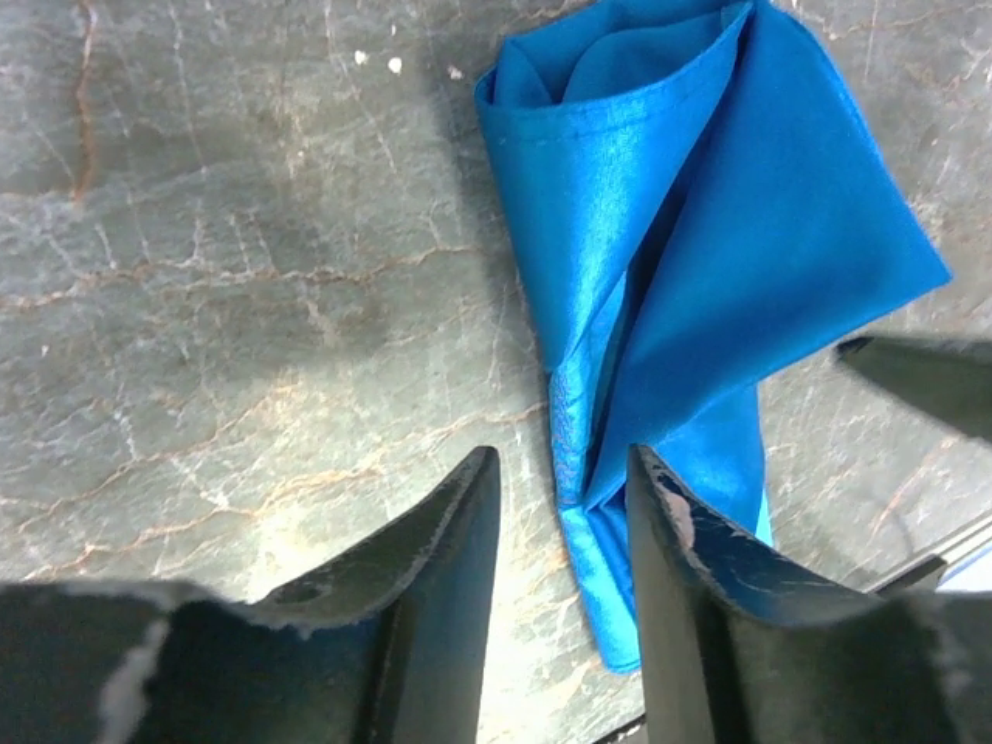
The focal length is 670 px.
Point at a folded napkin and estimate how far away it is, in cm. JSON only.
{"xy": [707, 233], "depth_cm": 16.4}
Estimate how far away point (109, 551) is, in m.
0.144
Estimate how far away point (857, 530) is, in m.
0.430
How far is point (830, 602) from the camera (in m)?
0.065
